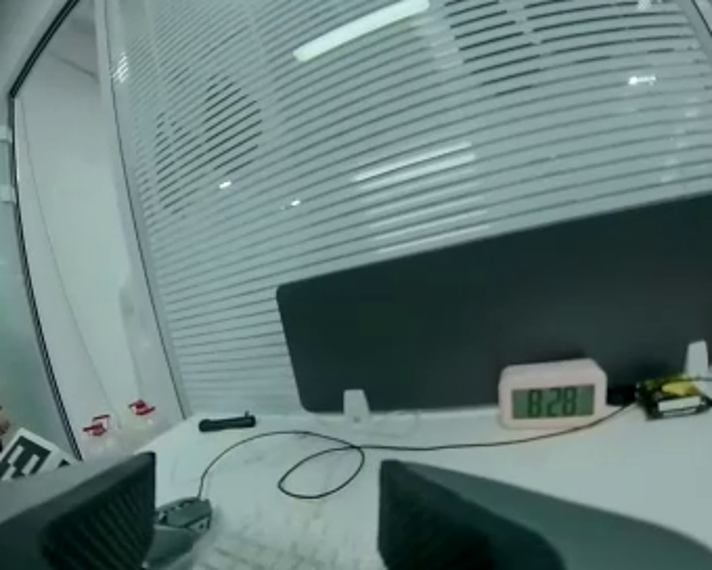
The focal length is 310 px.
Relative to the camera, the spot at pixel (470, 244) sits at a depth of 44.3cm.
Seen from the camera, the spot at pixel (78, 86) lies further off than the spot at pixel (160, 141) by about 71.4cm.
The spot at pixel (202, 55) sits 58.7cm from the camera.
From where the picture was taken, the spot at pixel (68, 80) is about 126.9cm away.
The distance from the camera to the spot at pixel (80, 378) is 123.1cm.
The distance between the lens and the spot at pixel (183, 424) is 57.6cm.
